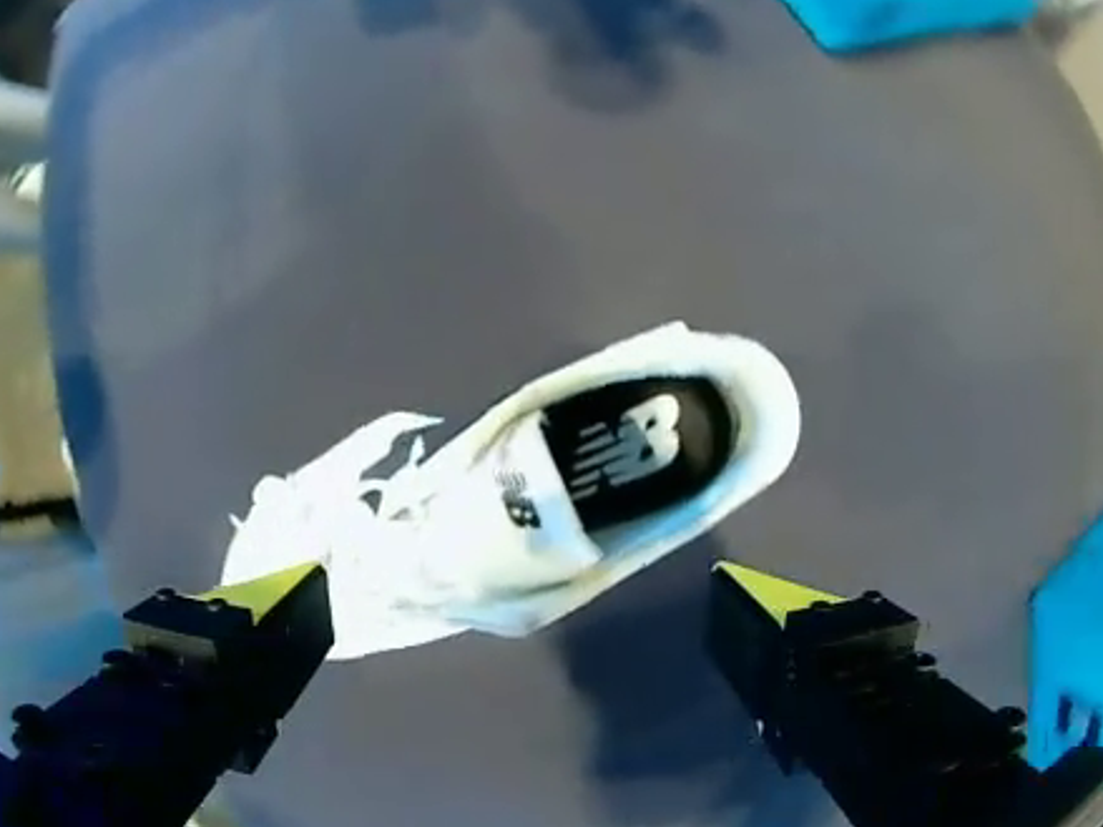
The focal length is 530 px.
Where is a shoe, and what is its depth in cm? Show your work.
Position in the image: (435, 531)
Edge pixels: (484, 414), (551, 622)
Size in pixels = sqrt((551 - 484)**2 + (622 - 414)**2) = 219 px
True size ~ 7.7 cm
Distance from the camera = focal length * true size / size in pixels = 530 * 7.7 / 219 = 18.6 cm
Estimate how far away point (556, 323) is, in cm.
27.5
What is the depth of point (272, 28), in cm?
31.3
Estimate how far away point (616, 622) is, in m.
0.26
